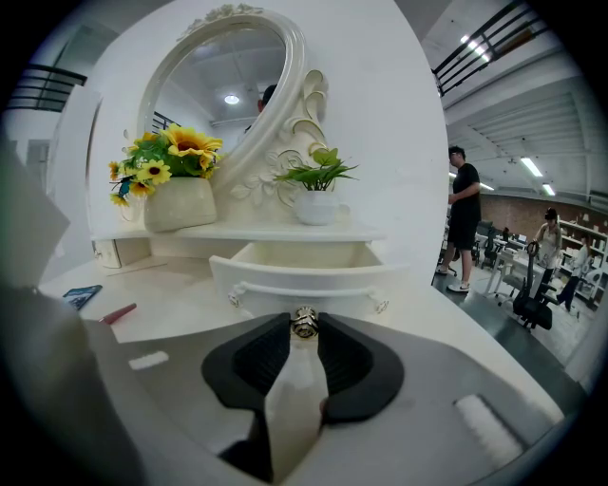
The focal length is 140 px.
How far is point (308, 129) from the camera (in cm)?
22.9
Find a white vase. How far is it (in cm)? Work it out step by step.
Location: (315, 208)
Endpoints: (294, 208), (337, 208)
Span in pixels = 337 - 294 = 43 px
Physical span ≈ 5.6 cm
Distance from the camera = focal length · physical span / span in pixels = 140 · 5.6 / 43 = 18.2 cm
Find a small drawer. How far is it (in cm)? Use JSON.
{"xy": [271, 277], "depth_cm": 10.6}
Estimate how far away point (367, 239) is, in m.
0.16
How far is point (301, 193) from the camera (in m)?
0.17
